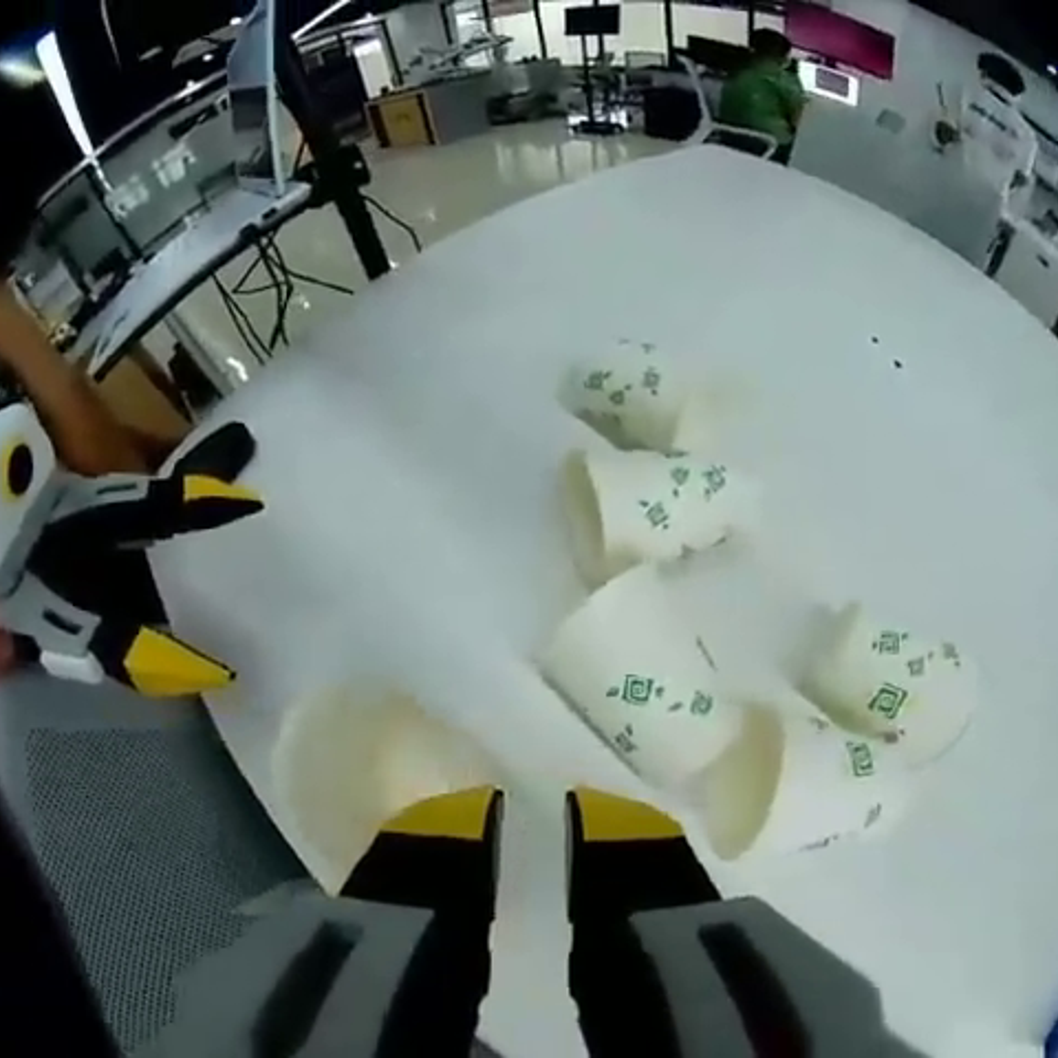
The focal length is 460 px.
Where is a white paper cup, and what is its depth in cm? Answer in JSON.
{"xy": [631, 671], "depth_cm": 17.4}
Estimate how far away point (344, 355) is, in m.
0.383
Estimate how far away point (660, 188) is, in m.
0.490
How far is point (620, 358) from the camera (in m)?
0.251
